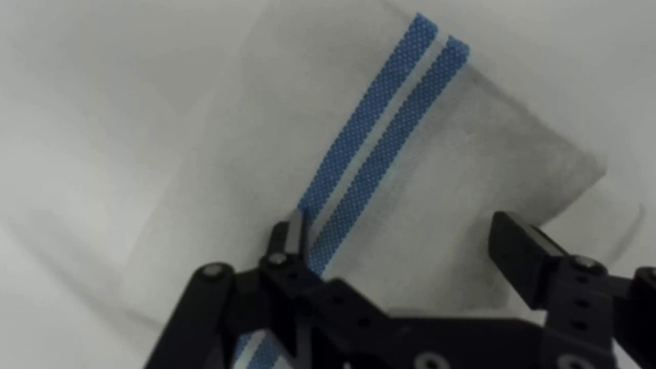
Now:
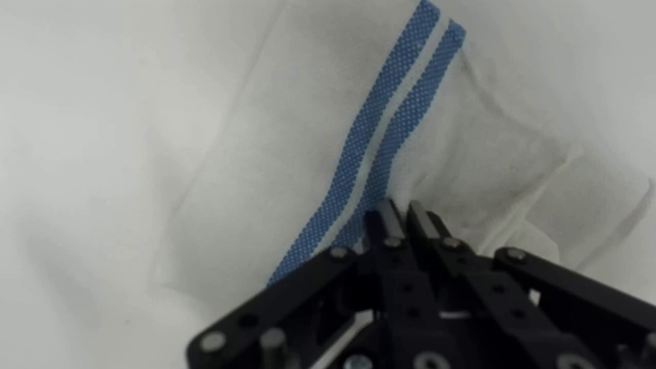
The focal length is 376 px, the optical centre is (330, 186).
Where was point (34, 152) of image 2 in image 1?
out of view
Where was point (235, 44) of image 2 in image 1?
hidden
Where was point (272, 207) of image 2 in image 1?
out of view
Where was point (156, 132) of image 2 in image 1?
out of view
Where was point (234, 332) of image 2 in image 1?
on the gripper
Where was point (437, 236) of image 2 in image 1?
on the gripper
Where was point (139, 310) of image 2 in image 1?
out of view
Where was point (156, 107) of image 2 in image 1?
out of view
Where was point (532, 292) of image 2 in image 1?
on the gripper
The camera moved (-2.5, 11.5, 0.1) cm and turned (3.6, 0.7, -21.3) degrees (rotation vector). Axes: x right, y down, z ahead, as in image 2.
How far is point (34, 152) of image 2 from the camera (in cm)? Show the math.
Same point in image 1: out of view, so can't triangulate
Estimated depth ≈ 18.9 cm
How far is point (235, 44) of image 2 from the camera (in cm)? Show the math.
Same point in image 1: hidden, so can't triangulate
Estimated depth ≈ 17.9 cm
